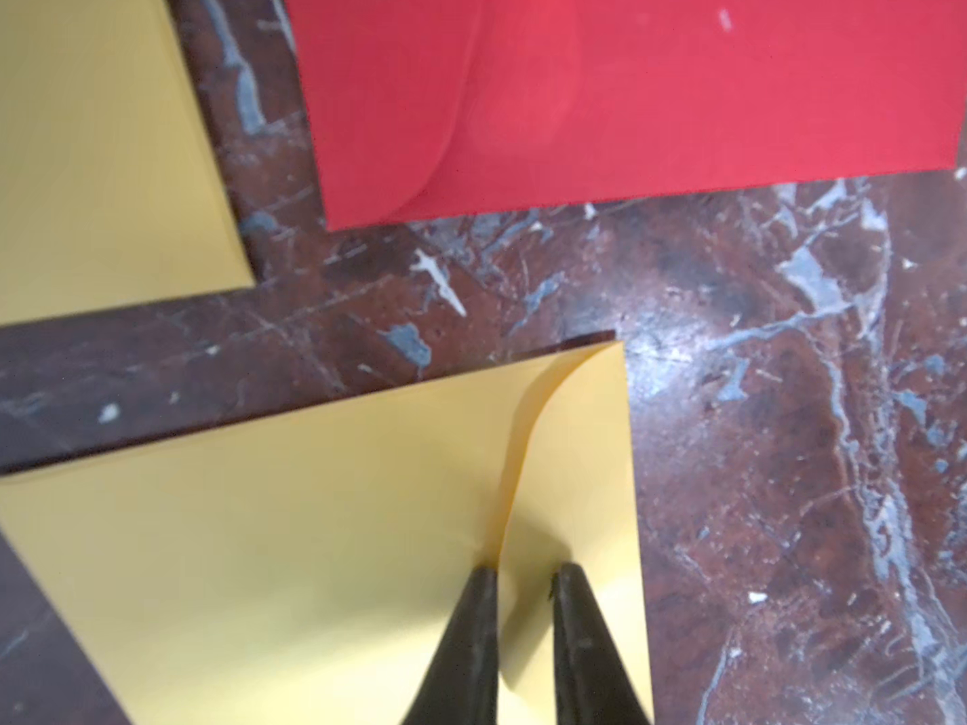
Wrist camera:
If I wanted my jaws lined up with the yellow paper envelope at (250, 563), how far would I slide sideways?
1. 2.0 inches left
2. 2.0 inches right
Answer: 1
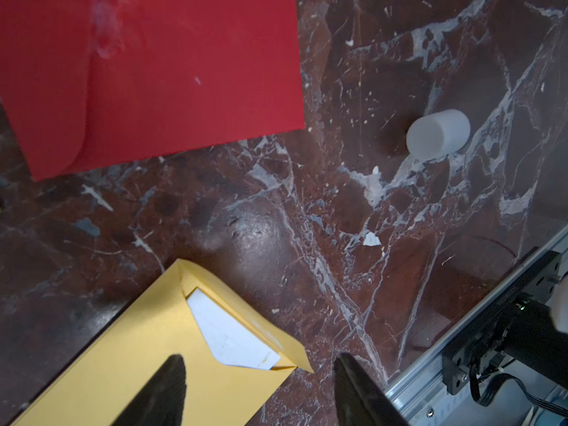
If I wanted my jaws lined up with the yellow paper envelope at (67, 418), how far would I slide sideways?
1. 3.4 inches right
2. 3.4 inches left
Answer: 2
